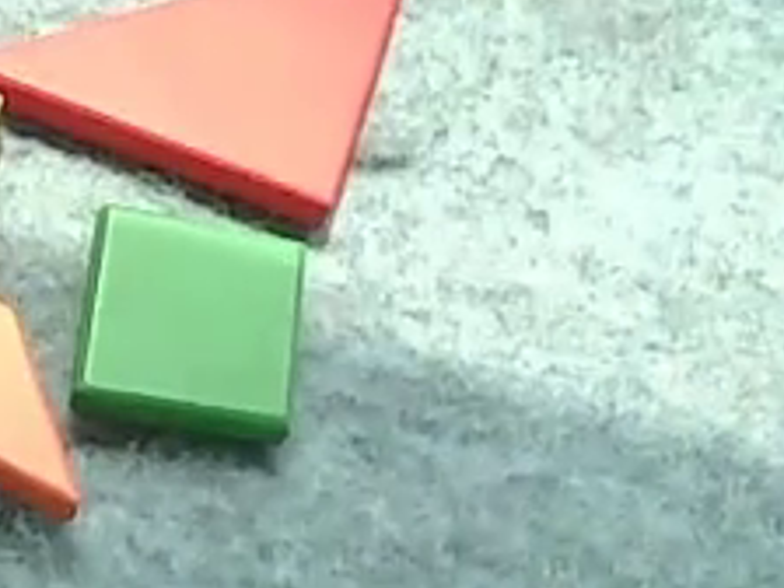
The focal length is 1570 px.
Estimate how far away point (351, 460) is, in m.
0.264
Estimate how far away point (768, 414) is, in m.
0.291
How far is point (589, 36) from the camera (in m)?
0.320
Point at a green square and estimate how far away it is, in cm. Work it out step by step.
Pixel: (190, 327)
Opposite edges: (83, 310), (294, 343)
Span in the image = sqrt((294 - 83)^2 + (343 - 310)^2) = 214 px
Physical span ≈ 3.5 cm
Distance from the camera = focal length * physical span / span in the image = 1570 * 3.5 / 214 = 25.7 cm
